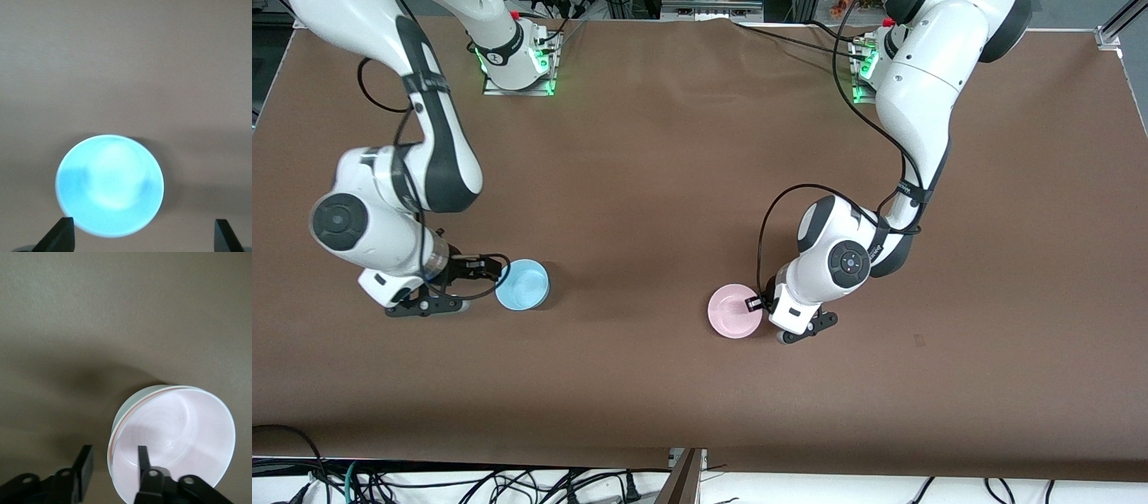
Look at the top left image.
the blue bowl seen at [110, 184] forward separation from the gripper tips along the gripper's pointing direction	14.4 centimetres
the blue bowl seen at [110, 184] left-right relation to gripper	Left
